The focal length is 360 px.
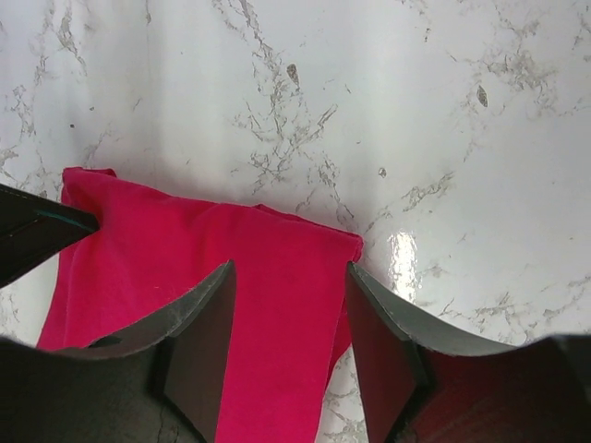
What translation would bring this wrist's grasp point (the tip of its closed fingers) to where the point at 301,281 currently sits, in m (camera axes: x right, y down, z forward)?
(0.007, 0.015, 0.074)

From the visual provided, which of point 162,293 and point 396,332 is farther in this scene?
point 162,293

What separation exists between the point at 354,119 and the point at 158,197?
144mm

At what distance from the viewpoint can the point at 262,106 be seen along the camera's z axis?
0.856 ft

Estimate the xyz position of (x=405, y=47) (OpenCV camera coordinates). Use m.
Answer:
(0.075, -0.118, 0.241)

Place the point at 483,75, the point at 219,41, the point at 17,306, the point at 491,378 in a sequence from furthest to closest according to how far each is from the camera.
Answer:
the point at 17,306 → the point at 219,41 → the point at 483,75 → the point at 491,378

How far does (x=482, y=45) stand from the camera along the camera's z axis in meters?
0.232

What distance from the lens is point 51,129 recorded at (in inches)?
11.55

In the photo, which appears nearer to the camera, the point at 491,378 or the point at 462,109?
the point at 491,378

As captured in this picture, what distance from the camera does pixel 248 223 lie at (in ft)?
0.759

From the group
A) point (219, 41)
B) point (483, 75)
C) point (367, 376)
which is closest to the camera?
point (367, 376)

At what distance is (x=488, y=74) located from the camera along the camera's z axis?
0.765 ft

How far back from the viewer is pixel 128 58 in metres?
0.276

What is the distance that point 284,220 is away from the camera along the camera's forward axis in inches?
9.19

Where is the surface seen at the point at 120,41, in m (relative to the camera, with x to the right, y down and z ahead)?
(-0.134, -0.140, 0.276)

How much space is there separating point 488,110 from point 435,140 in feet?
0.126

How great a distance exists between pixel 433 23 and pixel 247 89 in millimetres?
134

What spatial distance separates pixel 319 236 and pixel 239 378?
0.109 m

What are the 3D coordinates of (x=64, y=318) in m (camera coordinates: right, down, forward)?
(-0.184, 0.077, 0.285)

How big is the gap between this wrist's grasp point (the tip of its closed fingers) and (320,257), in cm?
7.3

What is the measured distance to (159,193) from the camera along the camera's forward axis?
246 millimetres

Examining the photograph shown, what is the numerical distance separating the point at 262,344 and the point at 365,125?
0.163 metres

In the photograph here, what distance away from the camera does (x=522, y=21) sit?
0.227 meters

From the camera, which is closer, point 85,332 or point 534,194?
point 534,194

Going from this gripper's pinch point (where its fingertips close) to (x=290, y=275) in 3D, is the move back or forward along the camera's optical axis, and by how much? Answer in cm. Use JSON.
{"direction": "forward", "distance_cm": 7.5}

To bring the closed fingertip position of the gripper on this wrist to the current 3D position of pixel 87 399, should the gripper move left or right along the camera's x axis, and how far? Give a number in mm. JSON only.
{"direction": "left", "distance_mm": 26}

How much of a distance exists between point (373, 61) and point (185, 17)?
14.3 cm
